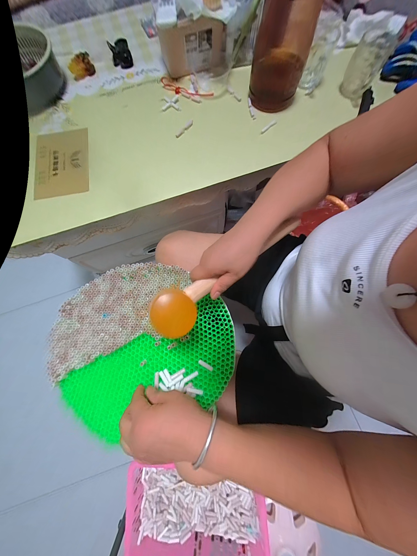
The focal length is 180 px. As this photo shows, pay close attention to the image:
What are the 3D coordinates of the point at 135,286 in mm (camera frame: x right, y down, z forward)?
(-143, 18, 352)

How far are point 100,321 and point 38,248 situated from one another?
31.2 centimetres

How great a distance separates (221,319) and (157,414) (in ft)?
0.582

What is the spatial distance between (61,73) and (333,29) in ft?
2.860

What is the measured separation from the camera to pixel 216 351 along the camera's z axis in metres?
0.331

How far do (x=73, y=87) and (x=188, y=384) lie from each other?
87.8 centimetres

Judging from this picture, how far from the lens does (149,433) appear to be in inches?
8.00

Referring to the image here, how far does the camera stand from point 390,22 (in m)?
0.539

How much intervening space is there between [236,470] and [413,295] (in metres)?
0.266

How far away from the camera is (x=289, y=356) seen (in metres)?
0.363

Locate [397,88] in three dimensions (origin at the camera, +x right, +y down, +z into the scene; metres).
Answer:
(0.542, -0.538, 0.531)

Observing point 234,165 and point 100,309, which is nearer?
point 100,309

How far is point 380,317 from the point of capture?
0.621 ft

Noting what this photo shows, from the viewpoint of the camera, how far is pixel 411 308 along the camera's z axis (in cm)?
17.2

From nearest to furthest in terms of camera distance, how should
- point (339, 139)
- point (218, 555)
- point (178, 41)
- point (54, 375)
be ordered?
point (339, 139)
point (54, 375)
point (218, 555)
point (178, 41)

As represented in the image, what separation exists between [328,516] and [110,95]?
982 millimetres

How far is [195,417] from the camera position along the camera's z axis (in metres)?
0.224

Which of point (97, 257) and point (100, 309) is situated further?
point (97, 257)

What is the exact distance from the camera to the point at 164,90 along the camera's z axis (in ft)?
1.738

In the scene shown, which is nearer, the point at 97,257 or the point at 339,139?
the point at 339,139

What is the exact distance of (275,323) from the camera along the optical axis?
1.253ft

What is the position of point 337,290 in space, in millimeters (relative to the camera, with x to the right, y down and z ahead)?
(166, 17, 233)

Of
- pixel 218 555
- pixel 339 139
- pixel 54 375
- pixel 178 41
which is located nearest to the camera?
pixel 339 139
